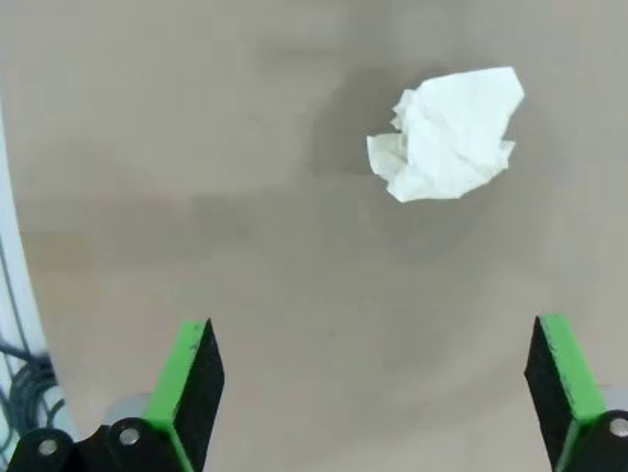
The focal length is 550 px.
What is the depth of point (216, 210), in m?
0.237
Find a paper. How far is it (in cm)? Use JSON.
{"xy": [448, 151], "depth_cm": 20.3}
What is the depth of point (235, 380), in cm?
25.4
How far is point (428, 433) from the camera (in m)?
0.265
